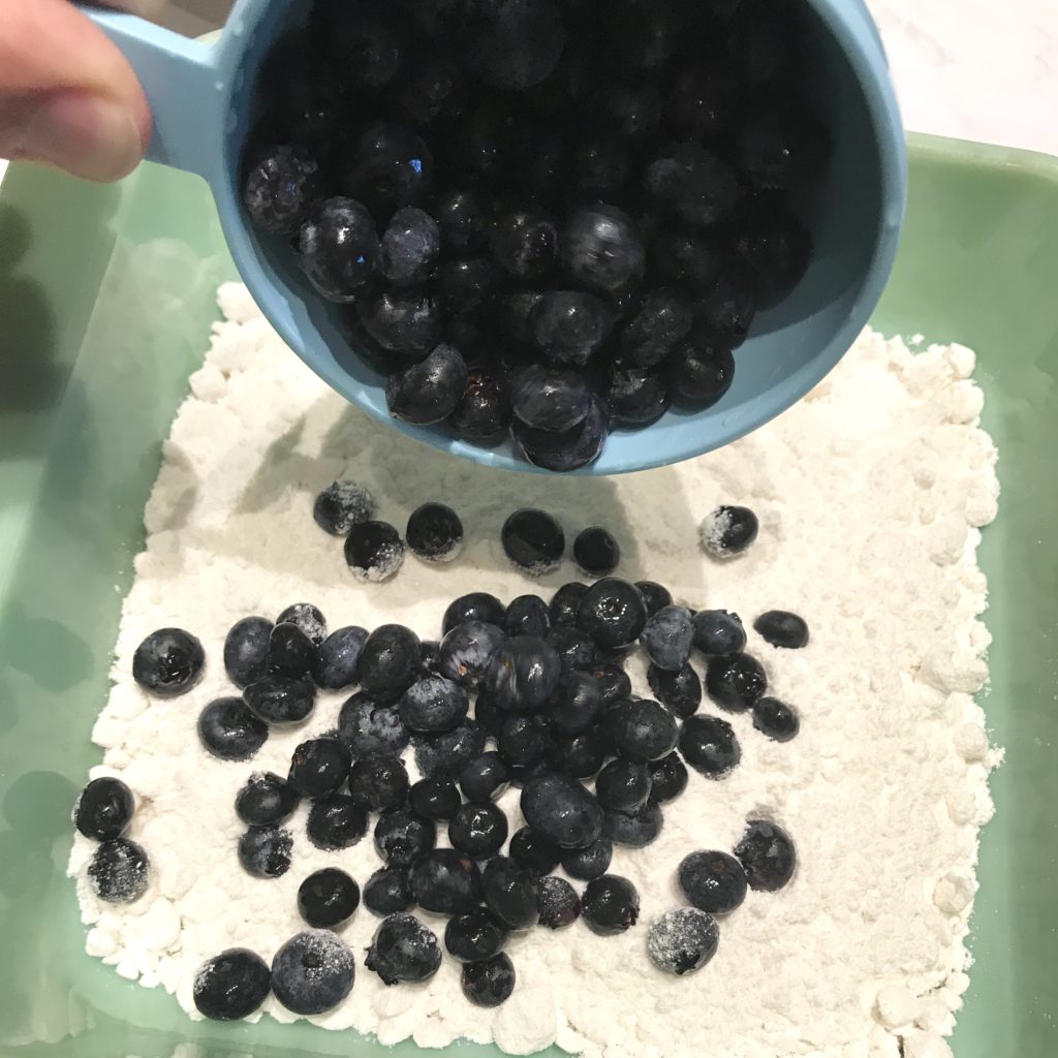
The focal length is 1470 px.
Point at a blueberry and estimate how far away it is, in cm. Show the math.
Location: (339, 249)
Edge pixels: (336, 301), (342, 196)
Size in pixels = √((342 - 336)² + (301 - 196)²) = 105 px
True size ≈ 1.4 cm
Distance from the camera = focal length · true size / size in pixels = 1470 · 1.4 / 105 = 19.6 cm
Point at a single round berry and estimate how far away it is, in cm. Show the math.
Location: (312, 971)
Edge pixels: (282, 1004), (342, 940)
Size in pixels = √((342 - 282)² + (1004 - 940)²) = 88 px
True size ≈ 1.4 cm
Distance from the camera = focal length · true size / size in pixels = 1470 · 1.4 / 88 = 23.4 cm
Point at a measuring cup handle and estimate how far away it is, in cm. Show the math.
Location: (172, 89)
Edge pixels: (131, 14), (214, 169)
Size in pixels = √((214 - 131)² + (169 - 14)²) = 176 px
True size ≈ 2.3 cm
Distance from the camera = focal length · true size / size in pixels = 1470 · 2.3 / 176 = 19.2 cm
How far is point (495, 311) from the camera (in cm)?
21.9
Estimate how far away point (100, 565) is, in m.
0.263
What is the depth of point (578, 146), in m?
0.207
